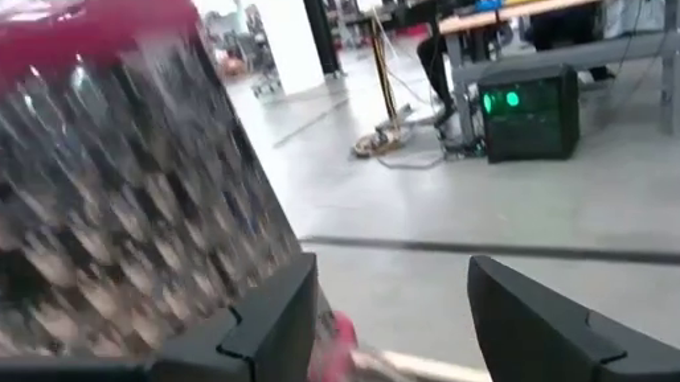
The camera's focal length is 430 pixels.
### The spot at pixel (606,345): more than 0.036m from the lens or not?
Yes

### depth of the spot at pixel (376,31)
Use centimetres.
342.0cm

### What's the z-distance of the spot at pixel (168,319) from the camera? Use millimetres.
150mm

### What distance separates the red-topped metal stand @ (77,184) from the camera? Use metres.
0.131m

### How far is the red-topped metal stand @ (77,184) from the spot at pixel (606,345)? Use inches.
5.5in

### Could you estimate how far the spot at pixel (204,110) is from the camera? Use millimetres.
166mm

